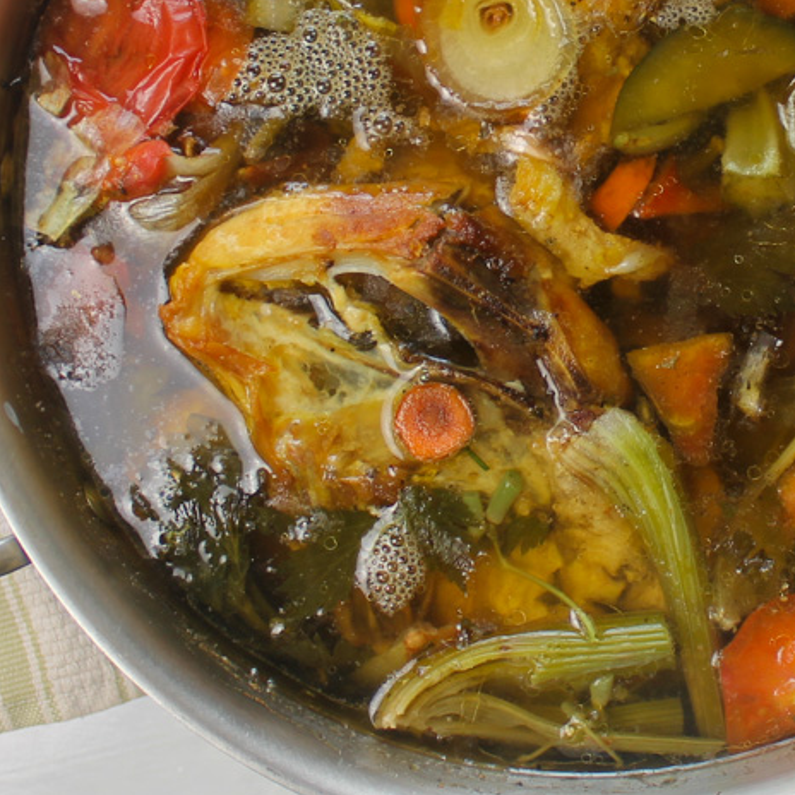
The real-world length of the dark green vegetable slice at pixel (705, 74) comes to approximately 1.8 in.
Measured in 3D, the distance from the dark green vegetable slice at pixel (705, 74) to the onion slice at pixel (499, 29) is 1.9 in.
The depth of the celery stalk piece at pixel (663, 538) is 14.6 in.
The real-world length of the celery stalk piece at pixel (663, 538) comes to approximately 3.1 in.
